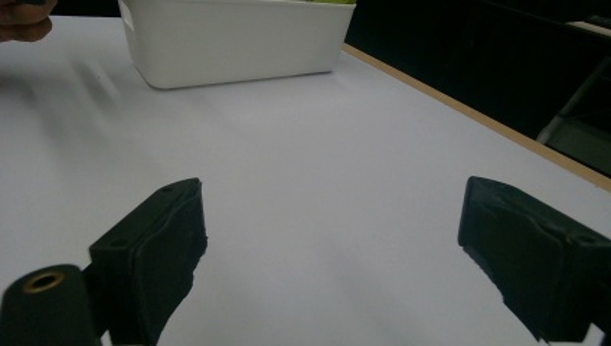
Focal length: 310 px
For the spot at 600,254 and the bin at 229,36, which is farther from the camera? The more distant is the bin at 229,36.
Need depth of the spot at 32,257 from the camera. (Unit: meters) Maybe 0.170 meters.
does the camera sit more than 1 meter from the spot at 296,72 nope
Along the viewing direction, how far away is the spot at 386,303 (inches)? Roughly 7.5 inches from the viewpoint.
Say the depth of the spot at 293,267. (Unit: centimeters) It's roughly 19.7 centimeters from the lens.
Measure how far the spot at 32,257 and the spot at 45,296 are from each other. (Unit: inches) 6.1 inches or so.
